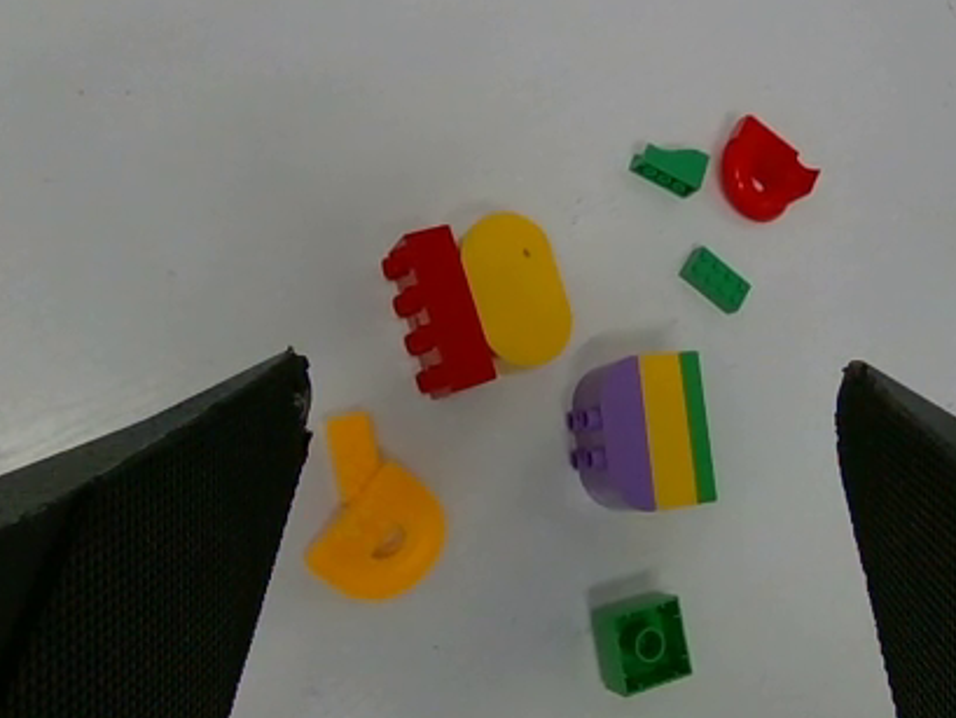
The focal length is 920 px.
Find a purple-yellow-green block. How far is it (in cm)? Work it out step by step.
Location: (641, 436)
Edge pixels: (629, 358), (648, 511)
Apparent size = √((648 − 629)² + (511 − 358)²) = 154 px
True size ≈ 6.2 cm
Depth = focal length × true size / apparent size = 920 × 6.2 / 154 = 37.0 cm
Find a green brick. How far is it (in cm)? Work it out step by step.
Location: (636, 630)
Edge pixels: (631, 597), (650, 688)
Apparent size = √((650 − 631)² + (688 − 597)²) = 93 px
True size ≈ 3.7 cm
Depth = focal length × true size / apparent size = 920 × 3.7 / 93 = 36.6 cm
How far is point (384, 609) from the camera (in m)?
0.347
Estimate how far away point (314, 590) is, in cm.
33.8
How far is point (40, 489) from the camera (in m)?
0.090
